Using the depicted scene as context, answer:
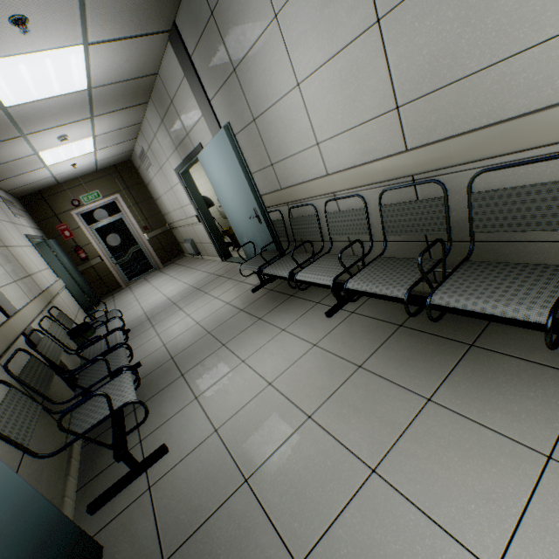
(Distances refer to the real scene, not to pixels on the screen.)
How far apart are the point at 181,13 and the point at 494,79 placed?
3.30 m

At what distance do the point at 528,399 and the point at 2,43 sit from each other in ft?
15.2

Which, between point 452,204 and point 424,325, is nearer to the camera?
point 452,204

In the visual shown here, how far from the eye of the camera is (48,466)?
194 cm

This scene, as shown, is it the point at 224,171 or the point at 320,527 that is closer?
the point at 320,527

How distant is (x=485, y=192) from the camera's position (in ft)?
5.41

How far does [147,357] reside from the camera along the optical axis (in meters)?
3.54

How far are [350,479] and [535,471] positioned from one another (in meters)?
0.75

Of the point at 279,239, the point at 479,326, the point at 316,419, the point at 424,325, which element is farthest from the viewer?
the point at 279,239

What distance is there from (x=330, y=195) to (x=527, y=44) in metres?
1.62

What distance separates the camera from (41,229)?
7477mm

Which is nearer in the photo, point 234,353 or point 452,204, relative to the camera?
point 452,204

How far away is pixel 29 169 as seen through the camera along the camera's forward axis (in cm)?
559

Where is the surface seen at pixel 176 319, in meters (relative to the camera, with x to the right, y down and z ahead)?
(-1.60, 0.62, 4.35)

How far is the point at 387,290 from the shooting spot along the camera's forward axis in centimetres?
185

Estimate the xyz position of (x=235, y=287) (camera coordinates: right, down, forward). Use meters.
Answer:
(-0.72, 0.14, 4.56)

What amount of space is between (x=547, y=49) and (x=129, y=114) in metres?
5.94

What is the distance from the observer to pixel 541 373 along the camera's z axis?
1442mm

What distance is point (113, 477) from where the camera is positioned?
199 cm

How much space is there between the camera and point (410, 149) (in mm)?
1874

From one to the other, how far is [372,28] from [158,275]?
7.96 metres

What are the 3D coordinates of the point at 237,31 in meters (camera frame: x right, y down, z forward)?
(-0.39, -2.28, 2.57)

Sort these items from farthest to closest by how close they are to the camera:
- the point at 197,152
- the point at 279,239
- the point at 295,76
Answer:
the point at 197,152, the point at 279,239, the point at 295,76
